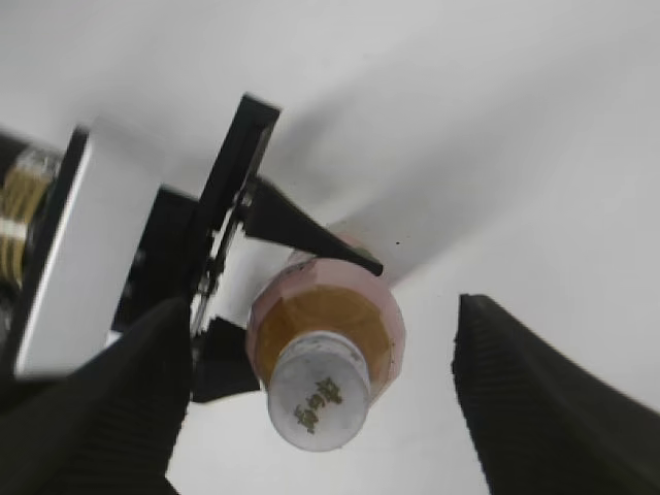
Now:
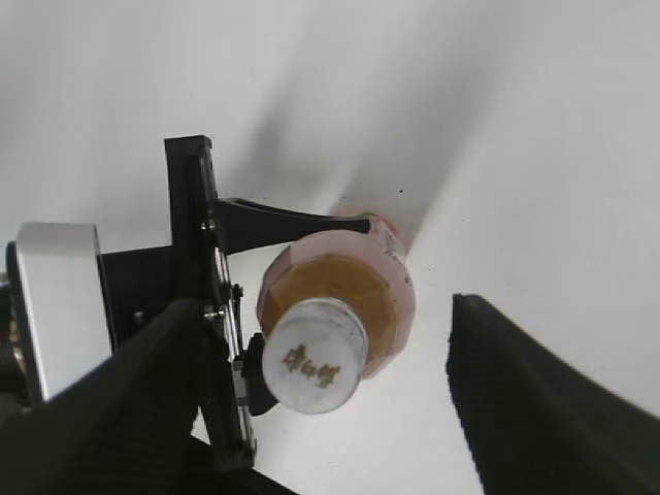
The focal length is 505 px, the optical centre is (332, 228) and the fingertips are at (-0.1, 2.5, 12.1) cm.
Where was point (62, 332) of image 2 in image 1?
[89, 243]
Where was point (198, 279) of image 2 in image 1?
[205, 246]
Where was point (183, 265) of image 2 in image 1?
[199, 227]
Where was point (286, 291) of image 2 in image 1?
[301, 310]
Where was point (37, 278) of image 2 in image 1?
[96, 177]
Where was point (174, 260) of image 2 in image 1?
[195, 218]
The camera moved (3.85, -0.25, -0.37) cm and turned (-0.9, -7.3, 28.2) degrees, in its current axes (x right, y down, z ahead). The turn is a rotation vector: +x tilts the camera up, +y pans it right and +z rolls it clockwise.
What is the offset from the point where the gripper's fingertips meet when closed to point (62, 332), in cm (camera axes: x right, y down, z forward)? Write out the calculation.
Same point in image 1: (89, 243)
Lens distortion: small
Corrected for the turn = (89, 243) rotated by (0.9, 7.3, -28.2) degrees = (194, 327)
Shift in x = 194 - 62 = 132 px
Pixels from centre = 194 - 332 = -138 px
Depth = (focal length · move right - pixels from centre · move ahead) / shift = (505 · 3.85 - (-138) · (-0.37)) / 132 = (1944.25 - 51.06) / 132 = 1893.19 / 132 = 14.3 cm
Right of the camera = (x - centre x) · depth / focal length = (62 - 332) · 14.3 / 505 = -7.6 cm
Down from the camera = (y - centre y) · depth / focal length = (332 - 228) · 14.3 / 505 = 2.9 cm
Offset = (right, down, depth) - fingertips = (-7.6, 2.9, 14.3) - (-0.1, 2.5, 12.1) = (-7.5, 0.4, 2.2) cm
Would closing now pinch that exact spot? no
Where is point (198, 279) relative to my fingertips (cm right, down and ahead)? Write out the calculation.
Same point in image 1: (205, 246)
Lens distortion: small
Corrected for the turn = (205, 246) rotated by (0.9, 7.3, -28.2) degrees = (290, 279)
Shift in x = 290 - 198 = 92 px
Pixels from centre = 290 - 332 = -42 px
Depth = (focal length · move right - pixels from centre · move ahead) / shift = (505 · 3.85 - (-42) · (-0.37)) / 92 = (1944.25 - 15.54) / 92 = 1928.71 / 92 = 21.0 cm
Right of the camera = (x - centre x) · depth / focal length = (198 - 332) · 21.0 / 505 = -5.6 cm
Down from the camera = (y - centre y) · depth / focal length = (279 - 228) · 21.0 / 505 = 2.1 cm
Offset = (right, down, depth) - fingertips = (-5.6, 2.1, 21.0) - (-0.1, 2.5, 12.1) = (-5.5, -0.4, 8.9) cm
Would closing now pinch that exact spot? no
